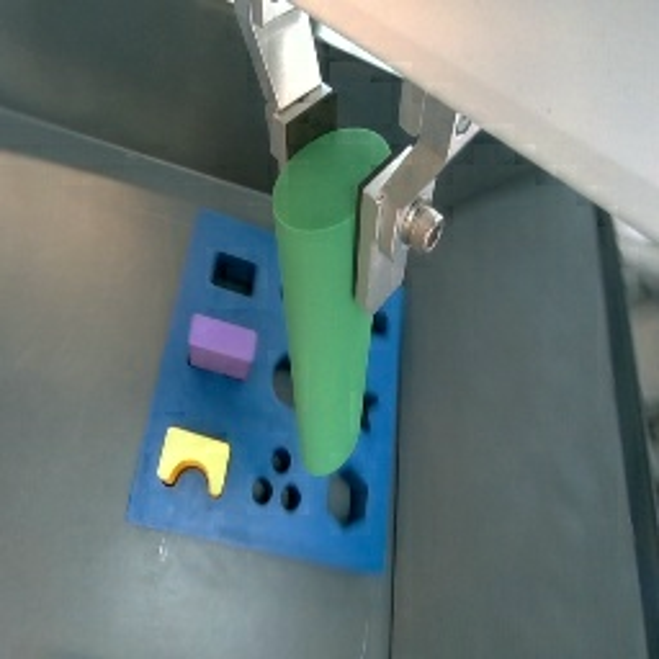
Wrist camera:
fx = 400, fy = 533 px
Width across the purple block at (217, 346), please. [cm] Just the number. 5.3
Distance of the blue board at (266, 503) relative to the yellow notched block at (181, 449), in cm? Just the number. 11.0
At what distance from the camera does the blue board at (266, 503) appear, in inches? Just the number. 15.0
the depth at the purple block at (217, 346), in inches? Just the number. 12.9
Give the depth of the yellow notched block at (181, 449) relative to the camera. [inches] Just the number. 11.9
